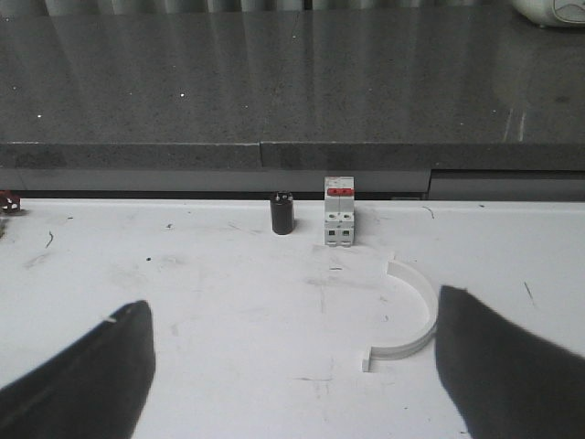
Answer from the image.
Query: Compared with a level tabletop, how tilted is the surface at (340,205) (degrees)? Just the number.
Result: 87
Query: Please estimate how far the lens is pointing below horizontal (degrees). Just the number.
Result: 40
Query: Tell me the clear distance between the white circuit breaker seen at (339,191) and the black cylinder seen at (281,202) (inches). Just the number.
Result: 1.6
